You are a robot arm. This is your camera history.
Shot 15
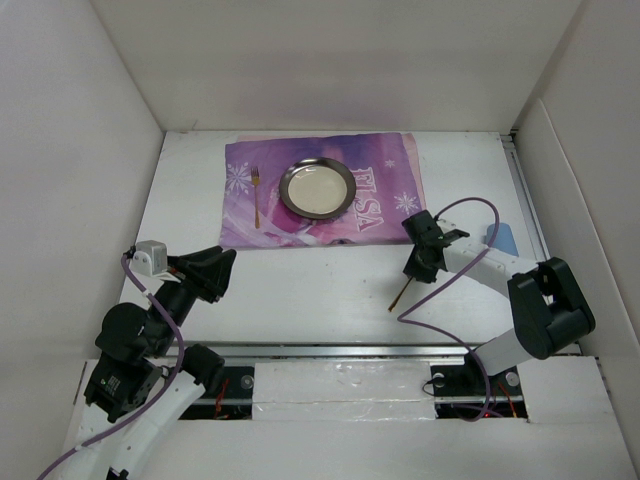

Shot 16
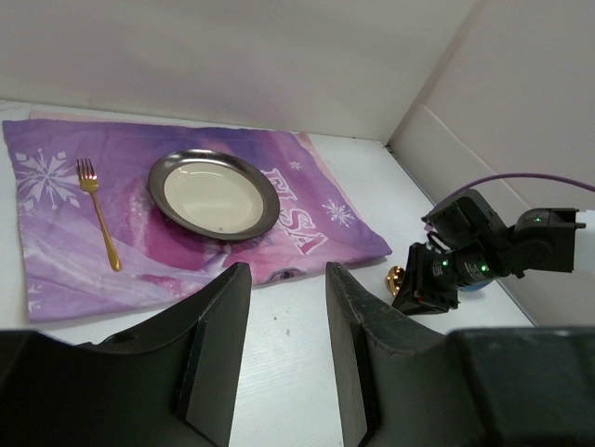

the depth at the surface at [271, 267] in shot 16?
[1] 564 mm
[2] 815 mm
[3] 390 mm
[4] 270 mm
1
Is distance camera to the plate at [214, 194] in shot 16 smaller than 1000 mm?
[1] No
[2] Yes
2
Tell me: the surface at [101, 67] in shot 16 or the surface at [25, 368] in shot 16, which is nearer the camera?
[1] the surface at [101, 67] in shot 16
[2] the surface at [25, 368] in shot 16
2
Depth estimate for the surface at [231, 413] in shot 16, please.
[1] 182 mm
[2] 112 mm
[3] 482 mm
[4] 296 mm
2
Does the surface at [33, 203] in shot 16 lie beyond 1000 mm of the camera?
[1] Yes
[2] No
2
